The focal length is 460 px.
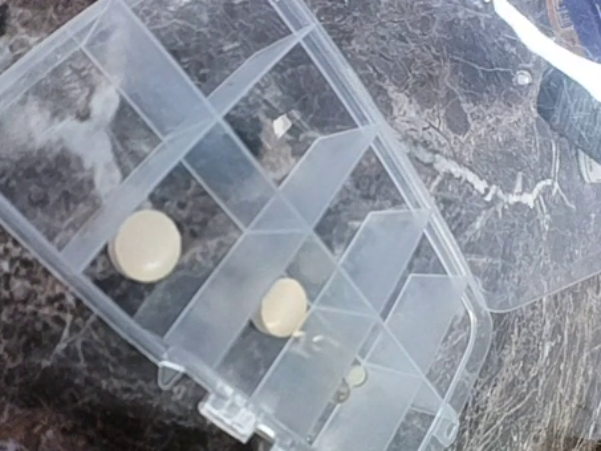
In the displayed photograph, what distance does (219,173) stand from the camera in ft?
0.292

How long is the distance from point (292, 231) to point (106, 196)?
0.130ft

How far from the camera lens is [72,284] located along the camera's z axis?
0.228 ft

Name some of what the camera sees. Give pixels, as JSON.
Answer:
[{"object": "clear box", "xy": [39, 173]}]

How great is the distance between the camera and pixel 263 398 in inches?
3.65

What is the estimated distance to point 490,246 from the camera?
16.7 cm

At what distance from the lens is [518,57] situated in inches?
7.97

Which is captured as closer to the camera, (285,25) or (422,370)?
(285,25)

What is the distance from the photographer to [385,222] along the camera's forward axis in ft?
0.396

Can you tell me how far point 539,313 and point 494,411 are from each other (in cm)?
6.2

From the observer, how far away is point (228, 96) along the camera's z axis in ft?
0.293

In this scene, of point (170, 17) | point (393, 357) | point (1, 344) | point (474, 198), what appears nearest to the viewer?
point (1, 344)

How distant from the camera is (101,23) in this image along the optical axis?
0.073 metres

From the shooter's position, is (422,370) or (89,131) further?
(422,370)

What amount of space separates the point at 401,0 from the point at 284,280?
0.334ft

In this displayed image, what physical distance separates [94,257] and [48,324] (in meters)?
0.014

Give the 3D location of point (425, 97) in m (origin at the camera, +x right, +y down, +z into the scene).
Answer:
(0.041, -0.041, 0.140)

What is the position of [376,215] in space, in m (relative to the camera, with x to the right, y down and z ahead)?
(0.020, -0.003, 0.119)
